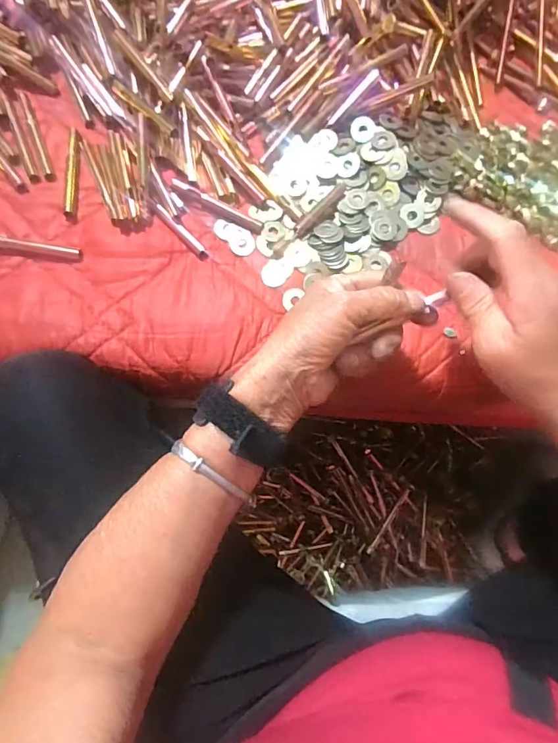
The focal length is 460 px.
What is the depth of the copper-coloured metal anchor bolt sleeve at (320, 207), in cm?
40.2
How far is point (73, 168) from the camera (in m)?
0.405
